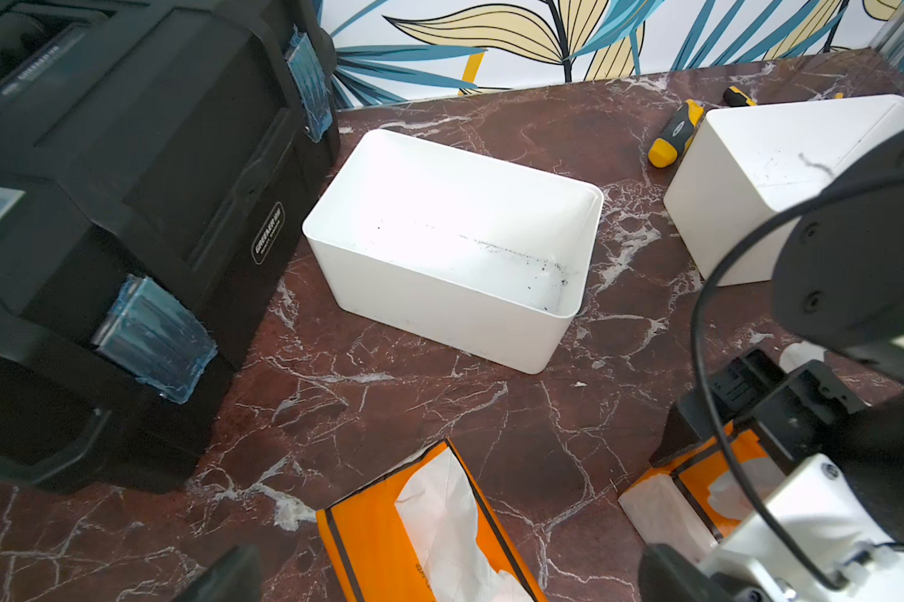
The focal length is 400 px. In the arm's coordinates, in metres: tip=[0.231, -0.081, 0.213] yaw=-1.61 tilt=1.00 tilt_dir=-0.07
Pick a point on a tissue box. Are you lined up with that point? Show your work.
Tissue box: pixel (431, 570)
Going straight down, the gripper lands at: (436, 575)
Error right in the image: about -0.003 m
Error up in the image: about 0.002 m
Image right, in the arm's axes = (cos(yaw), sin(yaw)) = (cos(-1.61), sin(-1.61)) = (-0.039, -0.999)
Image up, in the arm's axes = (-sin(yaw), cos(yaw)) = (0.999, -0.039)
Move = error right * image right + error up * image up = -0.003 * (-0.039, -0.999) + 0.002 * (0.999, -0.039) = (0.002, 0.003) m
Target = tip + move = (0.231, -0.081) + (0.002, 0.003) = (0.233, -0.078) m
Length of the move = sqrt(0.002^2 + 0.003^2) = 0.004 m
Lined up (within 0.02 m)? 0.004 < 0.02, so yes
